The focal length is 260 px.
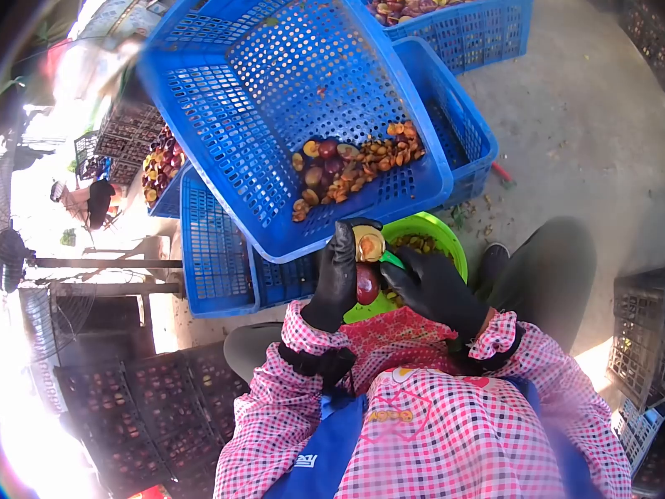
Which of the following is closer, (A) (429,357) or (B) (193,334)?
(A) (429,357)

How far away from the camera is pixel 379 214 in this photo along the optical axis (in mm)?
400

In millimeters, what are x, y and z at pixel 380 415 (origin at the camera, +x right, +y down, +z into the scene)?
(40, 148, 190)

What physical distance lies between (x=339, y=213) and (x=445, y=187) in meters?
0.224

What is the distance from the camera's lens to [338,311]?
1.113ft

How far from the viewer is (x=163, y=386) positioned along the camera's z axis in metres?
0.692

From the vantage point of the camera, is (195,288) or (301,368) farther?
(195,288)

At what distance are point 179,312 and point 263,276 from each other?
3.268 ft

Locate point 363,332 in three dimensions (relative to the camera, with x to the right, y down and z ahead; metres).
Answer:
(0.064, 0.173, 0.512)

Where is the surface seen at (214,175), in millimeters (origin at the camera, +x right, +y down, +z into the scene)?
(-218, -136, 420)

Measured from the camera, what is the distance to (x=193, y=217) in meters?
0.845

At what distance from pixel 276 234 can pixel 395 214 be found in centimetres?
25.8

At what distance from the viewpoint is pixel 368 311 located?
59.3 centimetres

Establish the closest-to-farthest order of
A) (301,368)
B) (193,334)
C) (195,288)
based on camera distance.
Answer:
1. (301,368)
2. (195,288)
3. (193,334)

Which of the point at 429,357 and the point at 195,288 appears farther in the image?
the point at 195,288

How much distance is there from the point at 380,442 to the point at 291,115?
683mm

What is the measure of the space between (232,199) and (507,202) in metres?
0.692

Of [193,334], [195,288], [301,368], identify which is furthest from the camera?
[193,334]

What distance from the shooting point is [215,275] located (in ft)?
2.908

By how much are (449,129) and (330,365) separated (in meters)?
0.704

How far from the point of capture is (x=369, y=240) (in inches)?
12.73

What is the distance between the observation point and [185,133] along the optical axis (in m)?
0.377

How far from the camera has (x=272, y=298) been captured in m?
0.662
